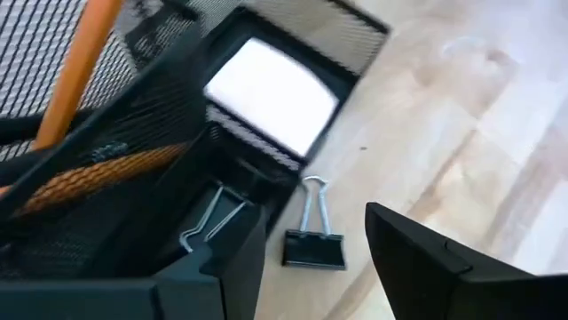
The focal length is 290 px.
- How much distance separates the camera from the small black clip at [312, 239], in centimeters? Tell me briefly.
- The small black clip at [312, 239] is at a depth of 16.4cm.
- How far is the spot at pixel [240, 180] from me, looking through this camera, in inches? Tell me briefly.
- The estimated depth of the spot at pixel [240, 180] from the camera is 6.3in.
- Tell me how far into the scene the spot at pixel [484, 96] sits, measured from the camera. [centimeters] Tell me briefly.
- Seen from the camera, the spot at pixel [484, 96] lies at a depth of 23.6cm.
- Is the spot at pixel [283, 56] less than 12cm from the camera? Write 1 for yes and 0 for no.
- 0
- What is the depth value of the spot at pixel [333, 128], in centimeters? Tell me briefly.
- The spot at pixel [333, 128] appears at a camera distance of 19.6cm.
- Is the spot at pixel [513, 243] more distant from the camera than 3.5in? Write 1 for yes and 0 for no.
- 1
